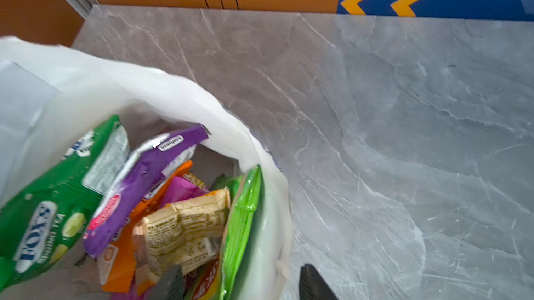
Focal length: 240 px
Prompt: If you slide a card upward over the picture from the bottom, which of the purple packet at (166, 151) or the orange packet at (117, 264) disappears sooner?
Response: The orange packet.

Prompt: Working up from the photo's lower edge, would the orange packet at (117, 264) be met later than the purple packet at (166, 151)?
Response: No.

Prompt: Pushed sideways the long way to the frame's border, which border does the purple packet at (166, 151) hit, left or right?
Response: Right.

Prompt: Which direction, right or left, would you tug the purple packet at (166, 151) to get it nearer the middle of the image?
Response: Right.

